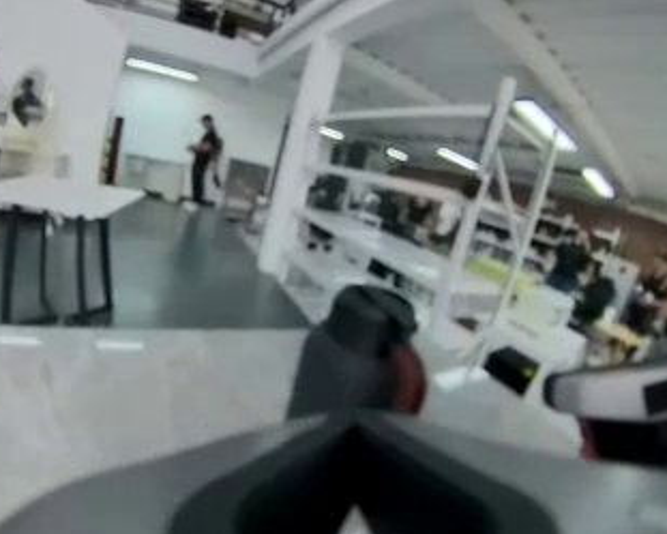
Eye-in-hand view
How far back from the lens is the spot located at x=354, y=346? Reply in plain English. -> Measured from the camera, the spot located at x=354, y=346 is 0.31 m away.
What is the depth value of the spot at pixel x=189, y=309? Reply in plain English. -> The camera is separated from the spot at pixel x=189, y=309 by 2.08 m.
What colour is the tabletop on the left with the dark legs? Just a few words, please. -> It is white
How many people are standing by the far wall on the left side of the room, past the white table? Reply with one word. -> One
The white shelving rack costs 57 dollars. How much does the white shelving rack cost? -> The white shelving rack costs 57 dollars.
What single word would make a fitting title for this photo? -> Workshop
What is the distance between the camera and the spot at pixel x=264, y=22? Reply in plain English. -> The depth of the spot at pixel x=264, y=22 is 4.31 m.
